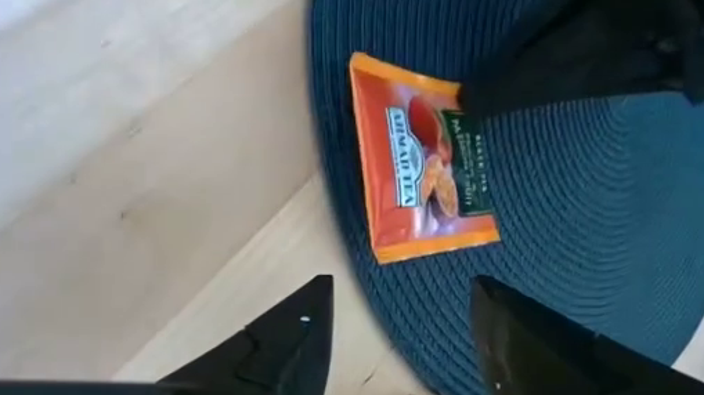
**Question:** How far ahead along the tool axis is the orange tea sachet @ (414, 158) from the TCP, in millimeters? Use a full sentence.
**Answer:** Depth-wise, along the approach, the orange tea sachet @ (414, 158) lies in front of the fingers by 74 millimeters.

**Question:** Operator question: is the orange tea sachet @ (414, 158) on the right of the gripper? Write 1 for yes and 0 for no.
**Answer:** 1

